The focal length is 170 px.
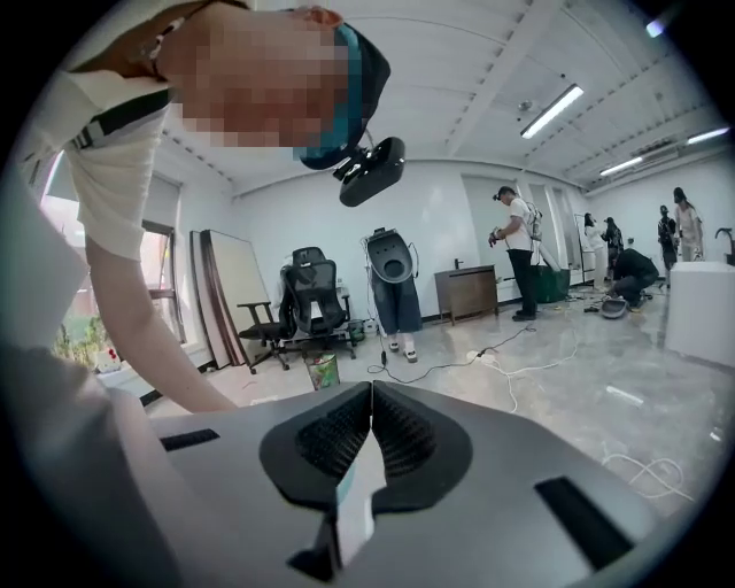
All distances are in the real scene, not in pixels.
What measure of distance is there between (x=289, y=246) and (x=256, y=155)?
5.359 ft

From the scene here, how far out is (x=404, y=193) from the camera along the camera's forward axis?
106.37 inches

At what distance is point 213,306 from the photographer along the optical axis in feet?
6.09

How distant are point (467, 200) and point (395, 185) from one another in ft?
4.53

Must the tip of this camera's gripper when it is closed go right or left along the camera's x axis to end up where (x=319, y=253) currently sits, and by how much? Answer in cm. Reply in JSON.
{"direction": "left", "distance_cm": 48.0}

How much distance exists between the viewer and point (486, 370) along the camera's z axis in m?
1.07

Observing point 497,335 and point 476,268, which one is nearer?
point 497,335

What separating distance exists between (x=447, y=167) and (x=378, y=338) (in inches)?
130.09

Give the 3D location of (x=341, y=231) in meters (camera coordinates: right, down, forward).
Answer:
(-0.440, -1.014, 2.745)

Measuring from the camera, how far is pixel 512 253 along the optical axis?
1831mm

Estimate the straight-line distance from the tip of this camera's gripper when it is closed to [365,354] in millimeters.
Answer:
1892

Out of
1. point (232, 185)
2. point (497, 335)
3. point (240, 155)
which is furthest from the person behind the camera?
point (232, 185)

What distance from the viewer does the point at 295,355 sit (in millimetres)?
2100

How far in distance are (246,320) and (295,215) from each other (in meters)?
1.90

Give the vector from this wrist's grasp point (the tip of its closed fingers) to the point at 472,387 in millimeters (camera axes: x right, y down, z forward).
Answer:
(683, 563, 834)

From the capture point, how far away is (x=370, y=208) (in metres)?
2.72

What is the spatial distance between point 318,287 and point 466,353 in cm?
156.4

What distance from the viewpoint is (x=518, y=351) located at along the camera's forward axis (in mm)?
1168

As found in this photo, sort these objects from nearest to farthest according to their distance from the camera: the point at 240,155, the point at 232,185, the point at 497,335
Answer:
the point at 497,335 < the point at 240,155 < the point at 232,185

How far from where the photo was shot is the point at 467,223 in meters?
2.75

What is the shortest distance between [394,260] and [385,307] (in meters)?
0.43

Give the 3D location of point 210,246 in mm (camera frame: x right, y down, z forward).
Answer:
(-2139, -631, 1825)

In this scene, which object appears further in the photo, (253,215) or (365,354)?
(253,215)

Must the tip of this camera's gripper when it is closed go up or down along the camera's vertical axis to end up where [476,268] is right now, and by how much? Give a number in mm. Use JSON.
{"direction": "up", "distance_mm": 417}

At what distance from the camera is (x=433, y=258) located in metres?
2.78

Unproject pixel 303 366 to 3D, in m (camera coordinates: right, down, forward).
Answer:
(-0.697, 0.803, 1.721)

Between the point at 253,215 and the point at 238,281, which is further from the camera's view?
the point at 253,215
